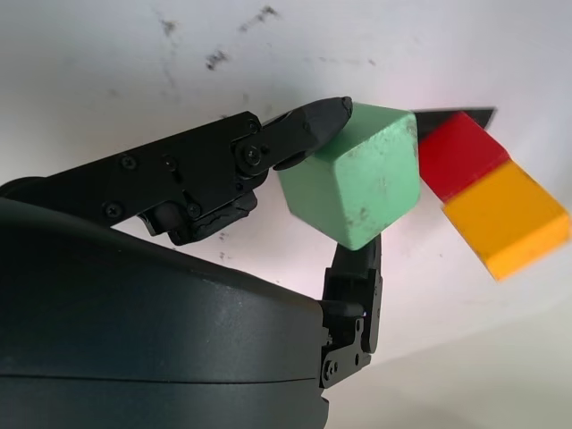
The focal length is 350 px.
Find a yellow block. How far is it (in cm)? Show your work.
Position in the image: (511, 222)
Edges: (481, 179), (539, 257)
Apparent span = sqrt((539 - 481)^2 + (257 - 179)^2) = 97 px
True span: about 5.2 cm
Distance = focal length * true span / apparent span = 350 * 5.2 / 97 = 18.8 cm
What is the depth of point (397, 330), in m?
0.502
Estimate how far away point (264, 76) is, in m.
0.170
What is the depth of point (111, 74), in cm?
14.8
